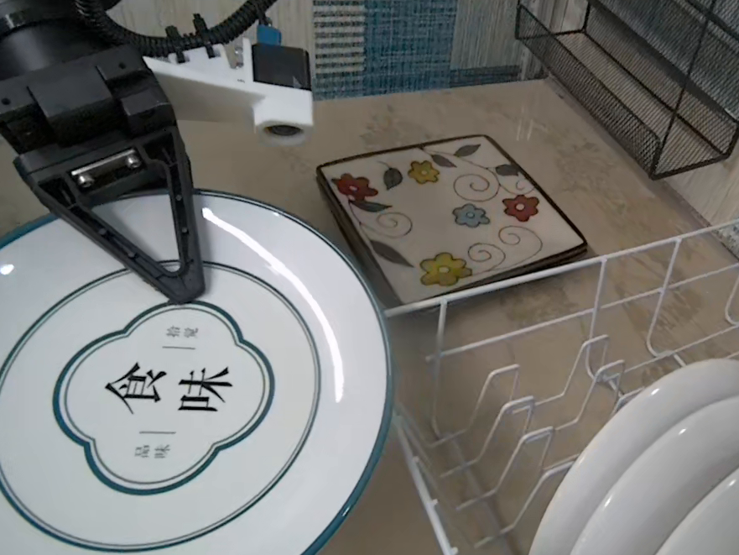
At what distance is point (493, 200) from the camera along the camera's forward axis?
0.60m

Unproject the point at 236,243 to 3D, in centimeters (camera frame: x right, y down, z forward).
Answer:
(-6.5, -1.7, 32.9)

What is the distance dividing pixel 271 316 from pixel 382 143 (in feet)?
1.47

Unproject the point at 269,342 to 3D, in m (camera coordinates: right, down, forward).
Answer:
(-0.046, 0.031, 0.313)

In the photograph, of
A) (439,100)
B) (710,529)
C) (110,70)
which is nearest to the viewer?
(710,529)

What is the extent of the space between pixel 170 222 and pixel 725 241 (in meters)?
0.62

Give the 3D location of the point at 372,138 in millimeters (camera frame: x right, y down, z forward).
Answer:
(11, -163, 734)

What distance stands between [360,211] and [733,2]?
48.0 cm

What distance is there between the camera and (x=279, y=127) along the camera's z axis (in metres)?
0.36

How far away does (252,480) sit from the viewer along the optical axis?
0.28 meters

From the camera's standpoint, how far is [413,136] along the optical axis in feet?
2.43

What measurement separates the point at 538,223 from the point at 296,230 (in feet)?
1.06

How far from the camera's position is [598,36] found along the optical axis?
76.8cm

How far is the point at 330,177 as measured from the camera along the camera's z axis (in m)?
0.61

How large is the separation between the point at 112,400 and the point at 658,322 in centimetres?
46.1

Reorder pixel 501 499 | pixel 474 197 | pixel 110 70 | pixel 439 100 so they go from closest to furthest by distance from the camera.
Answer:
pixel 110 70 → pixel 501 499 → pixel 474 197 → pixel 439 100

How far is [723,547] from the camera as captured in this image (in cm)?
22.0

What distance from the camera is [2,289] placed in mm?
316

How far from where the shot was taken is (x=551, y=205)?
58.1 cm

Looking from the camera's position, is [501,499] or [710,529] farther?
[501,499]

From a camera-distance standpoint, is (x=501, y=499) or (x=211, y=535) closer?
(x=211, y=535)

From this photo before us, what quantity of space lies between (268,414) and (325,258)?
7.9cm

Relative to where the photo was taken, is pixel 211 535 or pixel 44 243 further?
pixel 44 243
